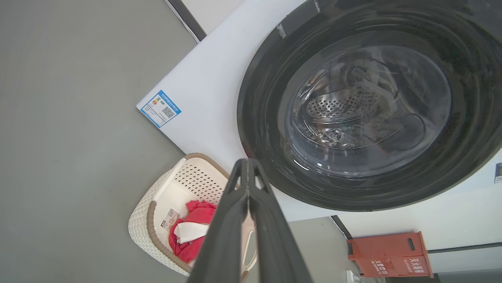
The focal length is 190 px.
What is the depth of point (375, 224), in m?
1.227
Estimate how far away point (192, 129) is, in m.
0.509
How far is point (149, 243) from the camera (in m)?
0.329
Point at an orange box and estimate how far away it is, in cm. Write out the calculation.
Pixel: (388, 256)
Edge pixels: (349, 257), (427, 254)
Apparent span = √((427 − 349)² + (257 − 254)²) = 78 px
Actual span ≈ 45.4 cm
Distance from the camera = focal length × actual span ÷ apparent span = 190 × 45.4 ÷ 78 = 110.6 cm
